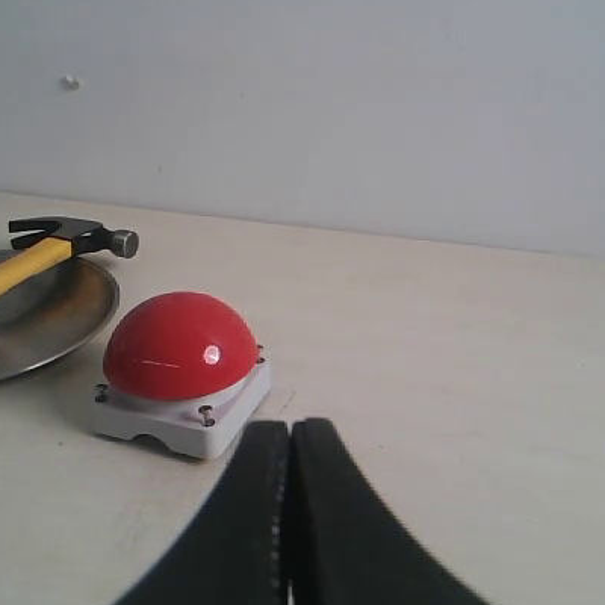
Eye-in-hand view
Q: After flipping this image so left swaps with right, is the red button at (182, 345) on the right or left?
A: Right
Q: Which half of the picture would contain the red button at (182, 345), left or right, after a flip that keeps the top and bottom edges where they are?
A: Right
